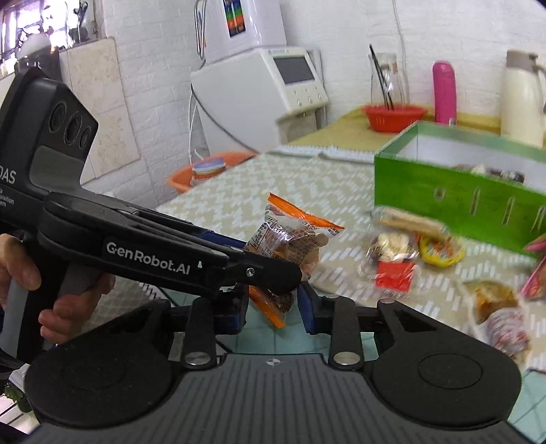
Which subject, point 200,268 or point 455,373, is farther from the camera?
point 200,268

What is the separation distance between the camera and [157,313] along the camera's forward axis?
3.16 inches

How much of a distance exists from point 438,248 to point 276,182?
27.1 cm

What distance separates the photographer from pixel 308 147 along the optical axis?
547 mm

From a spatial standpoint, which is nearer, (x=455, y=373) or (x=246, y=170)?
(x=455, y=373)

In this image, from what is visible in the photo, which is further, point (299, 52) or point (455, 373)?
point (299, 52)

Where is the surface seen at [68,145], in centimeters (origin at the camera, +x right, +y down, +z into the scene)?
(-12.7, -4.8, 11.6)

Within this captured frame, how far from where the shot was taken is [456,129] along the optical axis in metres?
0.310

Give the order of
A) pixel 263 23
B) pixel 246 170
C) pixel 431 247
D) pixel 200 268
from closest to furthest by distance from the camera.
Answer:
pixel 200 268, pixel 431 247, pixel 246 170, pixel 263 23

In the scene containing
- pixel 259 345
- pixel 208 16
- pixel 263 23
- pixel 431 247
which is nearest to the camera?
pixel 259 345

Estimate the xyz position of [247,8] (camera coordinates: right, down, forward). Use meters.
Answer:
(-0.078, -0.648, 0.568)

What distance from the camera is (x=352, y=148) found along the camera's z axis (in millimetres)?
496

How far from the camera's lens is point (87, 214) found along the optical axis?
0.239ft

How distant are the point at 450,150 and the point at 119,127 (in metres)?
1.008

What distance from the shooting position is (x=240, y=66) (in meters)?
0.680

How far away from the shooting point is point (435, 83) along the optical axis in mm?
483

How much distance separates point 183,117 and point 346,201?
91.9 centimetres

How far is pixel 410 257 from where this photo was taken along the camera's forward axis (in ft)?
0.551

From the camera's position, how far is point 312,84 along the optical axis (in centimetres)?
73.1

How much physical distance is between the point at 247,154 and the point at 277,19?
488 mm

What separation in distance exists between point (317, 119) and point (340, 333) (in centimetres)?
90.1

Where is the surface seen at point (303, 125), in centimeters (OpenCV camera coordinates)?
(10.1, -32.0, 80.3)

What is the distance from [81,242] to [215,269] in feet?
0.176
